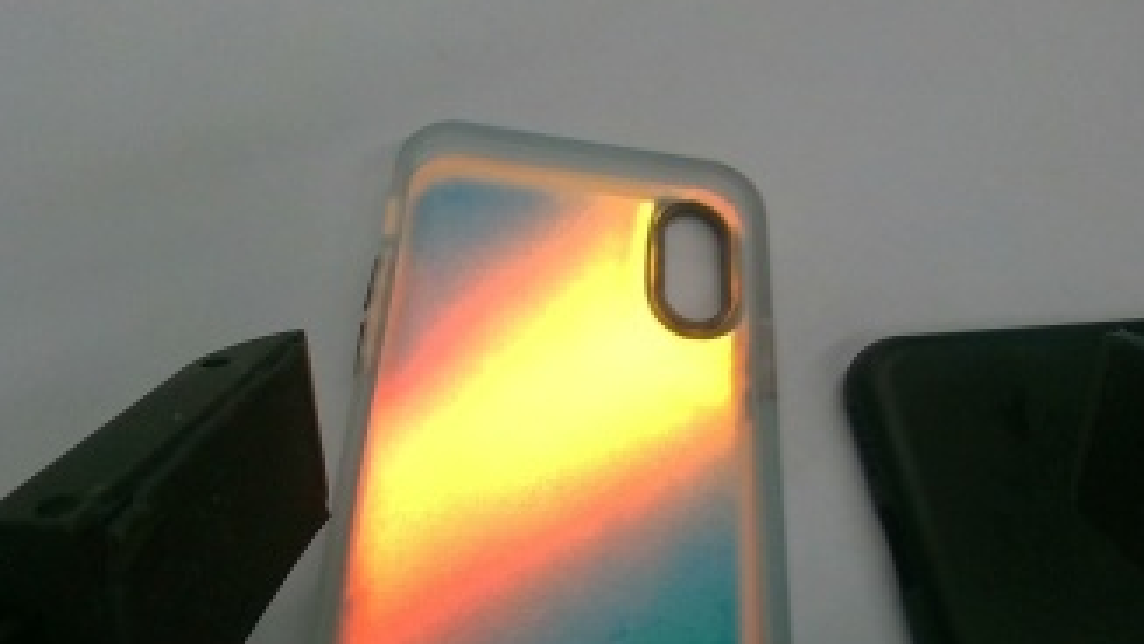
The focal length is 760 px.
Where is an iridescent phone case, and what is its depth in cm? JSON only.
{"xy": [558, 467], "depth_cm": 13.6}
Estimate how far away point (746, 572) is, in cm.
13.6
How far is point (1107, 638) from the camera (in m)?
0.135
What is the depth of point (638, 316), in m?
0.152
